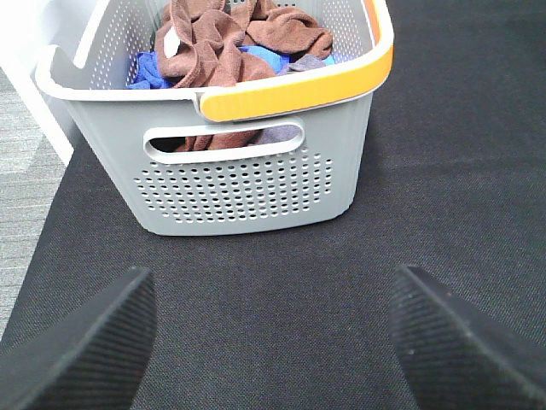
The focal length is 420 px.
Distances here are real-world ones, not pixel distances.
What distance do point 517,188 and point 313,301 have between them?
0.244 meters

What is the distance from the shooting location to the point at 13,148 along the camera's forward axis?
58.46 inches

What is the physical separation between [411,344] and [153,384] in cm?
29.2

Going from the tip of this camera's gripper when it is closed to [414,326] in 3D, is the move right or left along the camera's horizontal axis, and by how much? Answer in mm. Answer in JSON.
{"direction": "right", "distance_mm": 35}

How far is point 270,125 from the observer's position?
303mm

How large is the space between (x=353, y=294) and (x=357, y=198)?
0.109m

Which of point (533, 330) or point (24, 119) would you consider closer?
point (533, 330)

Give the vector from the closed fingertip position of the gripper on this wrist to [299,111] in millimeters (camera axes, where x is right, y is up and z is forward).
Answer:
(19, 84, 175)

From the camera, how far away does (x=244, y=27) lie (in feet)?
1.875

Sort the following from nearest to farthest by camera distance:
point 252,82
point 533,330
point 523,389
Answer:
point 523,389
point 252,82
point 533,330

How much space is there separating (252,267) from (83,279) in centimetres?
16.2

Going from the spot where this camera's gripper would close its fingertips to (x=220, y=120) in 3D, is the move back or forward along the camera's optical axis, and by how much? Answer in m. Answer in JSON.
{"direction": "forward", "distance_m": 0.171}

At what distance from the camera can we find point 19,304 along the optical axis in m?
0.392

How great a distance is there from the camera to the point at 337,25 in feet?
1.673

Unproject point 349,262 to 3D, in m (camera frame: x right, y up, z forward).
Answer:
(0.073, -0.072, 0.397)

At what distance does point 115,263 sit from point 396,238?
275 mm

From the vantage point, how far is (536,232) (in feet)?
1.317

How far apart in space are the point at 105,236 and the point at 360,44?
0.318 metres

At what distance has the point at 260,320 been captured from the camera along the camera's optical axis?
36.8 centimetres

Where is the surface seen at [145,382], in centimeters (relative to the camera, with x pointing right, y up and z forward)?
(-10.1, -15.8, 34.2)

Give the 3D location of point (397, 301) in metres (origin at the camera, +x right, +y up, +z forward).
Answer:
(0.034, -0.031, 0.115)

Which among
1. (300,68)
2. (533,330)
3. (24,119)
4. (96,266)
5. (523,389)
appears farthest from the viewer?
(24,119)

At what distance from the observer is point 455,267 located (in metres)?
0.385

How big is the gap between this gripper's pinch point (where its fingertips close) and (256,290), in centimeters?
27.4

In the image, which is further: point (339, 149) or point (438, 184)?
point (438, 184)

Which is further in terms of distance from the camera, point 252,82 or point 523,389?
point 252,82

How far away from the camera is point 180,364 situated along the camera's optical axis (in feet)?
1.145
